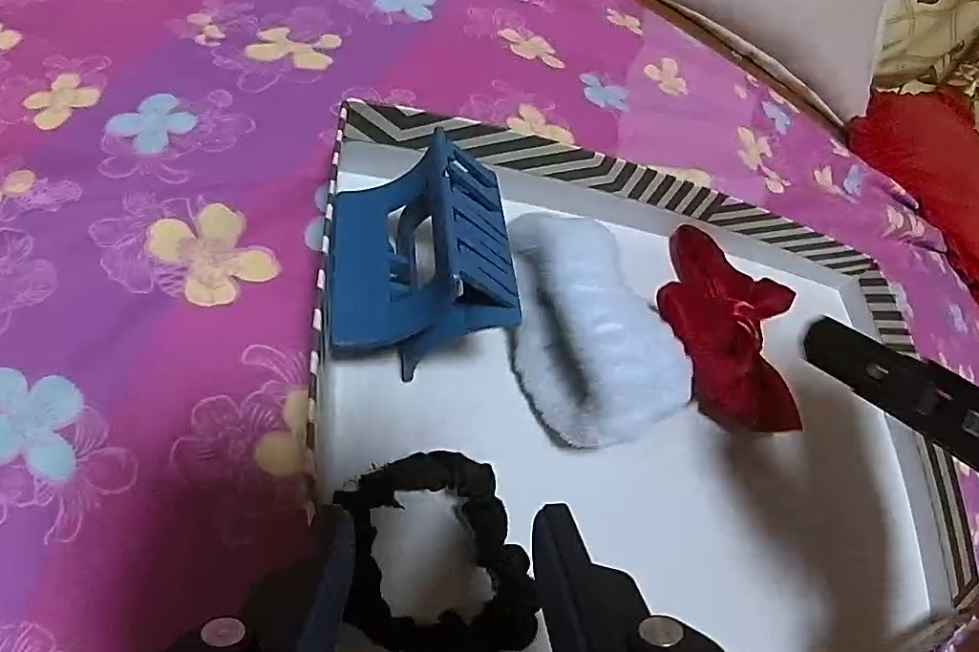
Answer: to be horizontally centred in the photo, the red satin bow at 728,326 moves left.
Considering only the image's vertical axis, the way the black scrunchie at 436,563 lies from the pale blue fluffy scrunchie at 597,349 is down.
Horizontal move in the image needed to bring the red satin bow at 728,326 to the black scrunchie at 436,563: left.
